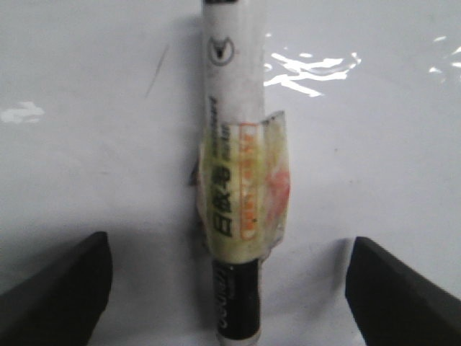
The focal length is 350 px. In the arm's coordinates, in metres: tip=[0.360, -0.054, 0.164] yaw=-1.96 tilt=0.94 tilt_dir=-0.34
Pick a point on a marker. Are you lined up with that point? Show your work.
Marker: pixel (243, 176)
Spot straight below the gripper: (229, 259)
Gap right in the image ≈ 0.005 m
Gap up in the image ≈ 0.010 m
Image right, in the arm's axes = (cos(yaw), sin(yaw)) = (cos(-1.96), sin(-1.96)) = (-0.379, -0.925)
Image up, in the arm's axes = (-sin(yaw), cos(yaw)) = (0.925, -0.379)
Move = gap right × image right + gap up × image up = 0.005 × (-0.379, -0.925) + 0.010 × (0.925, -0.379) = (0.007, -0.008) m
Goal = tip + move = (0.360, -0.054) + (0.007, -0.008) = (0.367, -0.062) m
Length of the move = √(0.007² + (-0.008)²) = 0.011 m
Lined up (within 0.02 m)? 0.011 < 0.02, so yes
